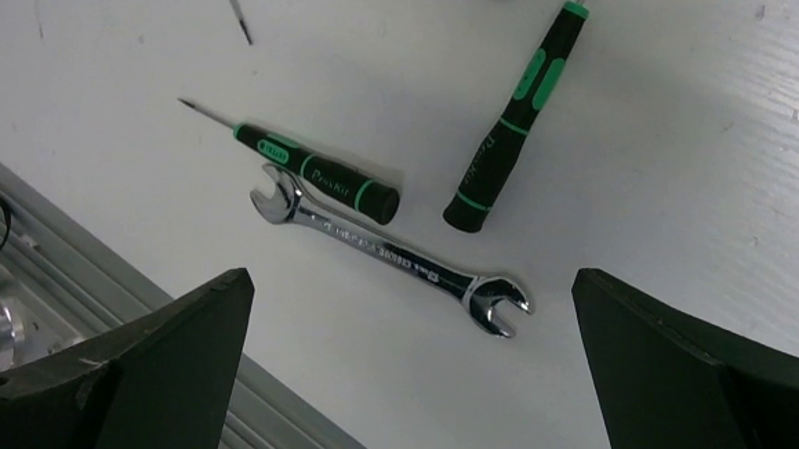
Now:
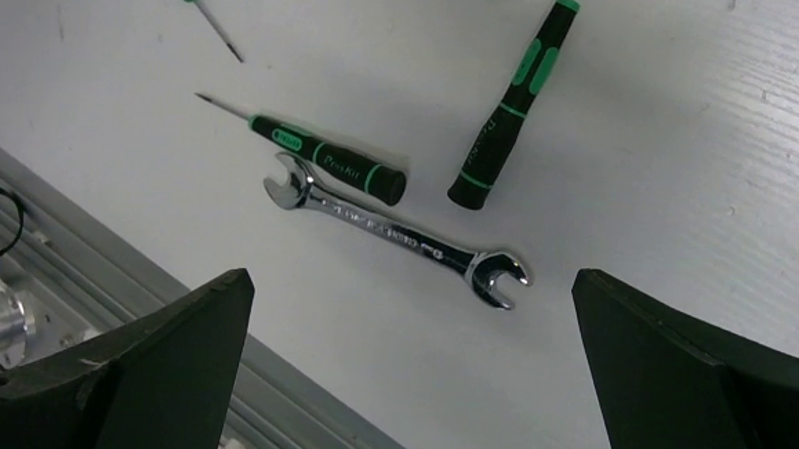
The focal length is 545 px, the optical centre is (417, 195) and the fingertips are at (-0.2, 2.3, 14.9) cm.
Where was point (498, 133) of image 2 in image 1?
[498, 151]
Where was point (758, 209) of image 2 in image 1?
[785, 240]
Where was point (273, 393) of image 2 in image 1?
[265, 408]
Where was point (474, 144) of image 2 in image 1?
[471, 162]
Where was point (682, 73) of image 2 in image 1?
[702, 88]
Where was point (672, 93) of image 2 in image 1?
[691, 109]
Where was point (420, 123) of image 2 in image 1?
[414, 136]
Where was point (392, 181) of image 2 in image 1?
[384, 199]
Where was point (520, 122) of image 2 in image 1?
[522, 140]
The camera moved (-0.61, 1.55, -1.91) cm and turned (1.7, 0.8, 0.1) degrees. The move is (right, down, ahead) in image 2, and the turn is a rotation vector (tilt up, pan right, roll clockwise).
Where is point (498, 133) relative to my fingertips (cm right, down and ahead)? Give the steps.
Same point in image 1: (498, 151)
Lens distortion: small
With the camera's turn undone = (498, 151) rotated by (-1.7, -0.8, -0.1) degrees = (490, 167)
Parallax in y = 167 - 133 = 34 px
Pixels from centre = 167 - 195 = -28 px
Depth = (focal length · move down - pixels from centre · move ahead) / parallax = (545 · 1.55 - (-28) · (-1.91)) / 34 = (844.75 - 53.48) / 34 = 791.27 / 34 = 23.3 cm
Right of the camera = (x - centre x) · depth / focal length = (498 - 417) · 23.3 / 545 = 3.5 cm
Down from the camera = (y - centre y) · depth / focal length = (133 - 195) · 23.3 / 545 = -2.7 cm
From the fingertips = (right, down, depth) - fingertips = (3.5, -2.7, 23.3) - (-0.2, 2.3, 14.9) = (3.7, -5.0, 8.4) cm
Between the fingers? no
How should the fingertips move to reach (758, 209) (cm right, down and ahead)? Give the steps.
Same point in image 1: (785, 240)
Lens distortion: small
With the camera's turn undone = (785, 240) rotated by (-1.7, -0.8, -0.1) degrees = (775, 255)
Parallax in y = 255 - 209 = 46 px
Pixels from centre = 255 - 195 = 60 px
Depth = (focal length · move down - pixels from centre · move ahead) / parallax = (545 · 1.55 - 60 · (-1.91)) / 46 = (844.75 - (-114.6)) / 46 = 959.35 / 46 = 20.9 cm
Right of the camera = (x - centre x) · depth / focal length = (758 - 417) · 20.9 / 545 = 13.1 cm
Down from the camera = (y - centre y) · depth / focal length = (209 - 195) · 20.9 / 545 = 0.5 cm
From the fingertips = (right, down, depth) - fingertips = (13.1, 0.5, 20.9) - (-0.2, 2.3, 14.9) = (13.3, -1.8, 6.0) cm
Between the fingers? no
